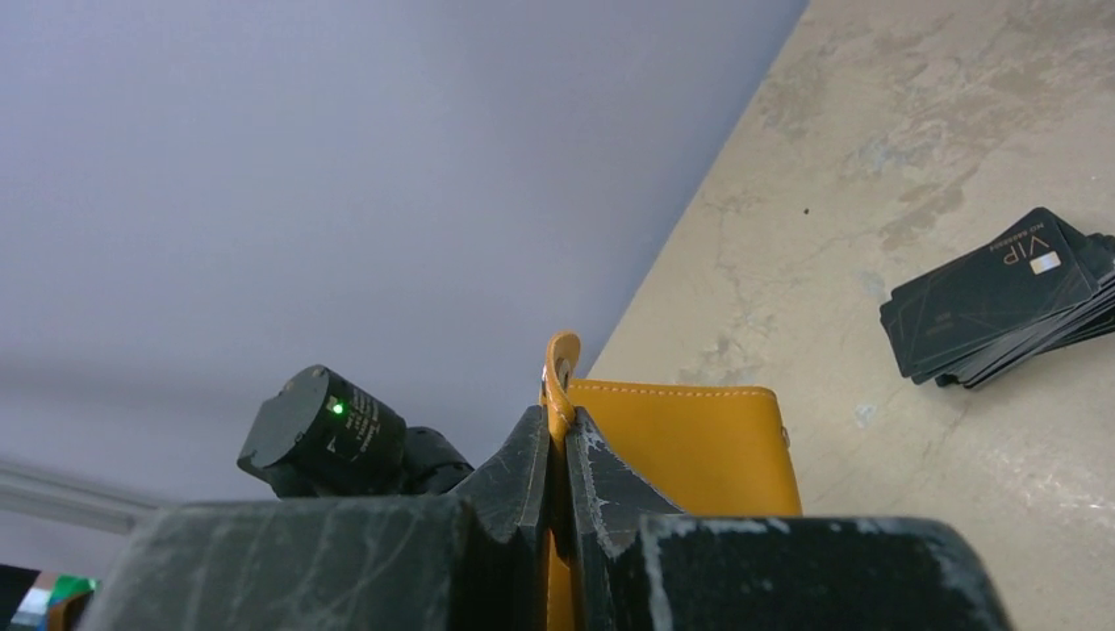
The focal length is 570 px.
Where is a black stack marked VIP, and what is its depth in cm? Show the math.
Position in the image: (998, 296)
Opposite edges: (983, 246), (1029, 358)
Span in pixels = √((1029 - 983)² + (358 - 246)²) = 121 px
Actual span ≈ 6.3 cm
Depth = focal length × actual span / span in pixels = 570 × 6.3 / 121 = 29.7 cm
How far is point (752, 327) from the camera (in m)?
0.482
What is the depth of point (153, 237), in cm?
53.8
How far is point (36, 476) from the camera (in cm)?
58.0
